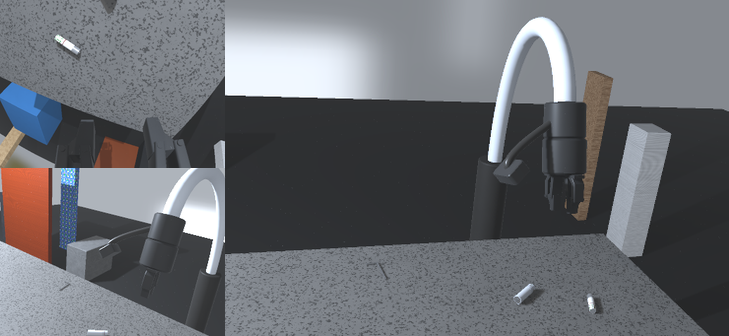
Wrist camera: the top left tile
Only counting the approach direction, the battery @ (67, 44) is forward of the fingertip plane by 14.4 cm.
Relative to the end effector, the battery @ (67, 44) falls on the left.
